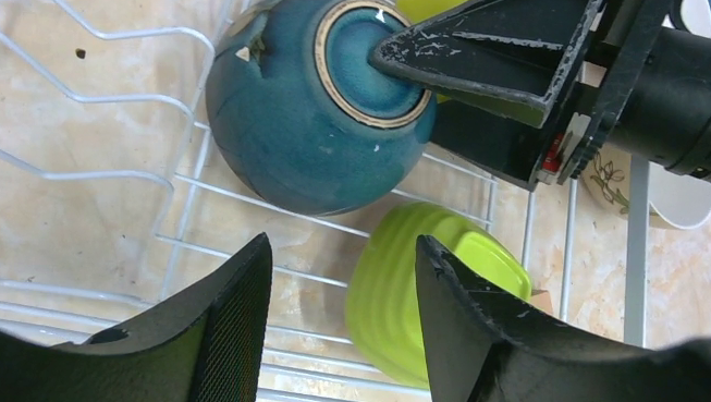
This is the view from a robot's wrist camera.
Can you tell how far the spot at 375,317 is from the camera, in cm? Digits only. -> 24.6
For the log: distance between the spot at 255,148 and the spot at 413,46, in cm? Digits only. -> 8.1
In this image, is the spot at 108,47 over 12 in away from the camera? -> no
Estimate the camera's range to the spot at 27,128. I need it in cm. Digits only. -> 22.1
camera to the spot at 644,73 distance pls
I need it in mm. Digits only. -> 195
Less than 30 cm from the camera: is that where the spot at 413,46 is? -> yes
